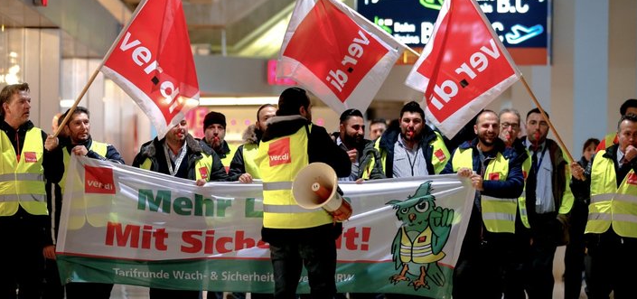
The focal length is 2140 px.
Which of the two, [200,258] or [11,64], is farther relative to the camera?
[11,64]

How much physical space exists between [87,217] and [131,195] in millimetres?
403

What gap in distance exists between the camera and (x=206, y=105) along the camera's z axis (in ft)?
158

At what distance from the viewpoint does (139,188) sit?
1690 centimetres

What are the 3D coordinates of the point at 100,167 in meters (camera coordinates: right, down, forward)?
(-1.70, 0.14, 16.76)

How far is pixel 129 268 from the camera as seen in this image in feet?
55.0

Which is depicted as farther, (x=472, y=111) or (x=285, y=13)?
(x=285, y=13)

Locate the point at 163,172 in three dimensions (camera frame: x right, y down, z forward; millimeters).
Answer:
(-1242, 189, 17232)

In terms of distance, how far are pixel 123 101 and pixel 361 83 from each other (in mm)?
21161

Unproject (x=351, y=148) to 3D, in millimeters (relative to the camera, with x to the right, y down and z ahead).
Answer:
(270, -8, 17797)

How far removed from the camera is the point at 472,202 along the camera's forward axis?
55.4 ft

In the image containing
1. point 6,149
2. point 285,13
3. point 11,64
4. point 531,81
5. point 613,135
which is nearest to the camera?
point 6,149

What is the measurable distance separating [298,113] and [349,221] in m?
2.89

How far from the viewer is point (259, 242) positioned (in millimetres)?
17108

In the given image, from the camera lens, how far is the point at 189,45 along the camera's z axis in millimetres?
17124

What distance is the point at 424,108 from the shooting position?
1714 cm

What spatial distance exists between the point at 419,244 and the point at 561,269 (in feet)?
51.2

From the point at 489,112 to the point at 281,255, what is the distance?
343 centimetres

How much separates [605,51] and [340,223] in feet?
55.4

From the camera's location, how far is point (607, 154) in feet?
55.9

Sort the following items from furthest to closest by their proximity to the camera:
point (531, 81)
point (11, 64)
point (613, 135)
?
1. point (531, 81)
2. point (11, 64)
3. point (613, 135)

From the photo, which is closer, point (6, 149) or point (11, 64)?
point (6, 149)

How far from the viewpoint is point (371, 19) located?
30.1 m
